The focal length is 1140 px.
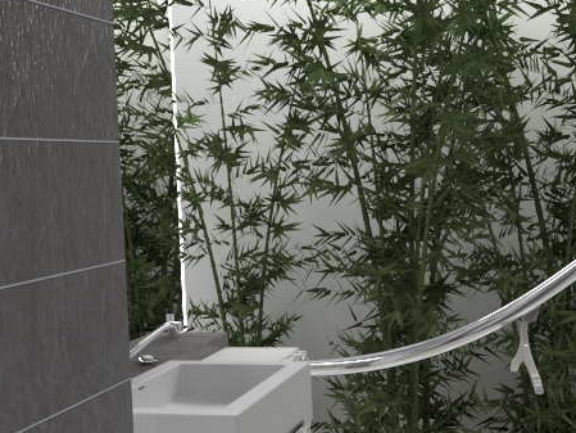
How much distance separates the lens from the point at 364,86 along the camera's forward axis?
576 centimetres

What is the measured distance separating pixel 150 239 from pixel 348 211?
3218mm

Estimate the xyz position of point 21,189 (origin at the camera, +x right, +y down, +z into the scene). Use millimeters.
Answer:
(-247, -25, 1040)

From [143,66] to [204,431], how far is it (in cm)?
131

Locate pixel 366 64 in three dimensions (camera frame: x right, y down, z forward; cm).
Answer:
(41, -79, 598)

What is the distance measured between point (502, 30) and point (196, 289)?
227 cm

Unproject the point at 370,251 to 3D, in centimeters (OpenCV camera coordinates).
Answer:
(39, 17, 557)

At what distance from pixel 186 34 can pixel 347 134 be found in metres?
1.61

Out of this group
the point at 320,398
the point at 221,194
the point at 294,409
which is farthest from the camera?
the point at 320,398

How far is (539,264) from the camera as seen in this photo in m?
5.56

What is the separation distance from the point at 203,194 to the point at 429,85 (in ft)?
5.15

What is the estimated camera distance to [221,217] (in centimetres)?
662

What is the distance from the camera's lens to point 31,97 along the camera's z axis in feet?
3.50

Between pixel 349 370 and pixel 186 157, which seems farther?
pixel 186 157

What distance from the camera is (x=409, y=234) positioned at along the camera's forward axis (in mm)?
5632

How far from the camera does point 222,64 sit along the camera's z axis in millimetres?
5473

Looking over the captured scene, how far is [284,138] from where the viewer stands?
18.4ft

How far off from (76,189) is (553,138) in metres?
4.67

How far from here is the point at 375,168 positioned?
218 inches

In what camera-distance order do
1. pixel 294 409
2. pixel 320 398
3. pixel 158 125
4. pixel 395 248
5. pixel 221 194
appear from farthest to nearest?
pixel 320 398, pixel 221 194, pixel 395 248, pixel 158 125, pixel 294 409

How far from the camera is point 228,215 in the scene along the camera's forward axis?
661cm

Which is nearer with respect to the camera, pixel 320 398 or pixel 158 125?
pixel 158 125

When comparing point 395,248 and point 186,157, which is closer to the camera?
point 395,248
